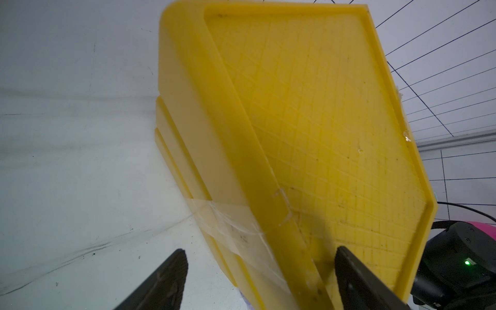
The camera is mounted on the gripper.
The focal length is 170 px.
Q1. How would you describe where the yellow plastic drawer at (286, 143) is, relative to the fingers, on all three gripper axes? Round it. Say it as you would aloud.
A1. right two centimetres; up five centimetres; forward two centimetres

